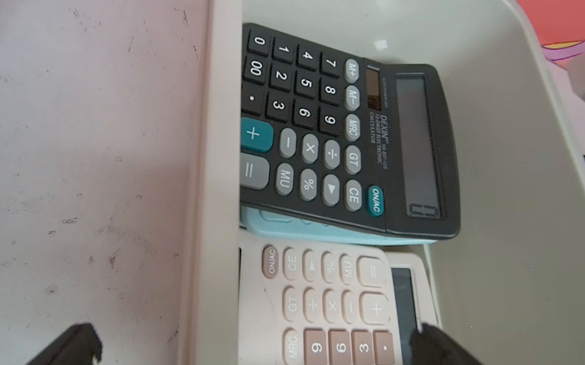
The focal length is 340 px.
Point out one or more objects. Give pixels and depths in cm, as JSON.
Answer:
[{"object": "black calculator", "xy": [341, 132], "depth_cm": 21.7}]

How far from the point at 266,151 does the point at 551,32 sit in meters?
0.635

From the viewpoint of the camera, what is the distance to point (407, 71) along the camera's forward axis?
0.852ft

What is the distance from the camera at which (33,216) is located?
0.613 feet

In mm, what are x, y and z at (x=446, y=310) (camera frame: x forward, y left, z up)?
(282, -115, -90)

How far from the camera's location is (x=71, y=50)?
0.729 ft

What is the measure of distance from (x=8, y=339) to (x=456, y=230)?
0.881 ft

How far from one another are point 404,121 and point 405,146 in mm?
19

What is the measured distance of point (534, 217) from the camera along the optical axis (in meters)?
0.242

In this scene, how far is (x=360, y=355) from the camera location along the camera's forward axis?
0.238 meters

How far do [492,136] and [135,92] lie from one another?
0.265 metres

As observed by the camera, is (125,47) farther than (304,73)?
Yes

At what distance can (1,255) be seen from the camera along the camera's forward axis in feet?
0.572

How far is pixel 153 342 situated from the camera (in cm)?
20.3

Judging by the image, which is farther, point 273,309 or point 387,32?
point 387,32

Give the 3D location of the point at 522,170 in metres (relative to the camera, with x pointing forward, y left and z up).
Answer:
(0.247, -0.152, 0.009)

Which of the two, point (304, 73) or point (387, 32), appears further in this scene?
point (387, 32)

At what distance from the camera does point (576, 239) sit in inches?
8.90
